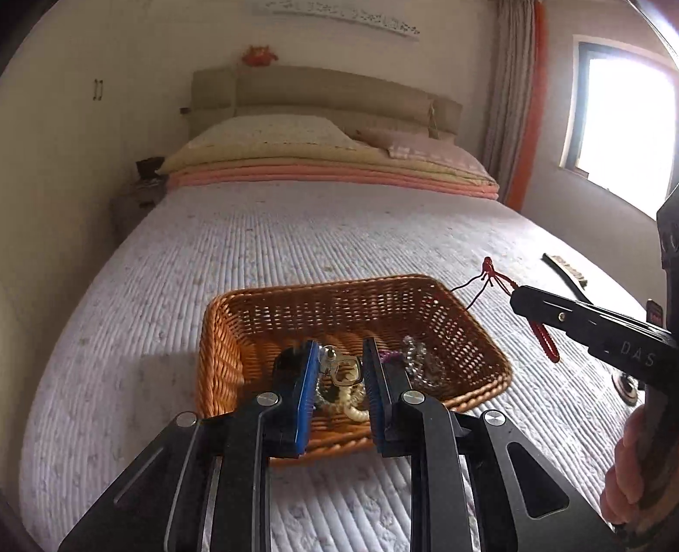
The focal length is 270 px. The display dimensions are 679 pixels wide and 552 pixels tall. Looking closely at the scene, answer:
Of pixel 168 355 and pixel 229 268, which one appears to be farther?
pixel 229 268

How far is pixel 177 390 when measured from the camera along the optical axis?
224 millimetres

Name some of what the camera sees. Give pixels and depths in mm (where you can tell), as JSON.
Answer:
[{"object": "dark brush", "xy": [566, 273], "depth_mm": 578}, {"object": "pearl strand", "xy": [355, 412]}, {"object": "red cord", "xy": [494, 275]}, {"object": "brown wicker basket", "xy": [462, 324], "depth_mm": 285}, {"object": "white quilted bedspread", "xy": [297, 238], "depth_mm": 558}]

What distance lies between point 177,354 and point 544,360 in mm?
515

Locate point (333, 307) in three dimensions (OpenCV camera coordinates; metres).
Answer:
(-0.007, 0.037, 0.311)

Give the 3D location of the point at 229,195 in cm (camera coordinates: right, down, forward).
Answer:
(-35.7, -26.2, 79.2)

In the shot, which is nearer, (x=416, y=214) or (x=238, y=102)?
(x=416, y=214)

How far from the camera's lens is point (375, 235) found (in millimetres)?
618

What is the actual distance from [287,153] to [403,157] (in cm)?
52.4

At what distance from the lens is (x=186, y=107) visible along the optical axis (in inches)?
49.92

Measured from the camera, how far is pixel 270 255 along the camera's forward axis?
48.2cm

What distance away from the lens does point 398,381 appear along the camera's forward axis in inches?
3.46

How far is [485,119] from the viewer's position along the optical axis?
5.937ft

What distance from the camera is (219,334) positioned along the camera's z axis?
0.238m

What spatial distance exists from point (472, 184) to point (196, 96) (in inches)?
66.98

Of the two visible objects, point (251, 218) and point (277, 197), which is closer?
point (251, 218)

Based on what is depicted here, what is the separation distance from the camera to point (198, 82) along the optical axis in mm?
1099

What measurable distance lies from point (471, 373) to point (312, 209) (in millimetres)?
606
